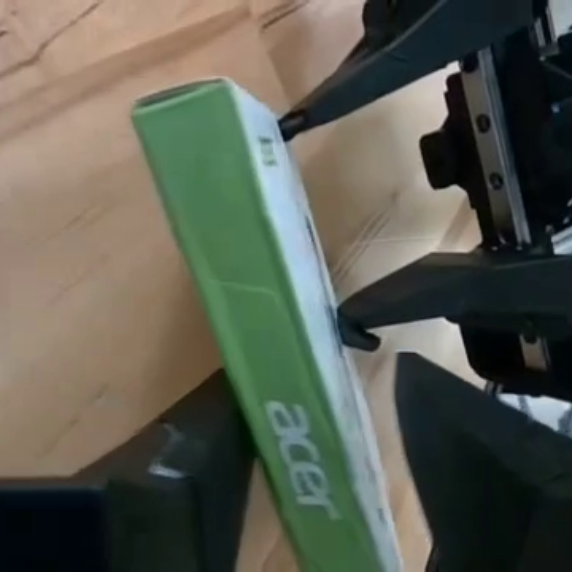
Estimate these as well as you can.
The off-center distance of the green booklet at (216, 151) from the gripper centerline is 2.1 cm to the left.
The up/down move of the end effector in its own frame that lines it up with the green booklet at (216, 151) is 4.9 cm up.
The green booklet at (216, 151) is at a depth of 7.5 cm.
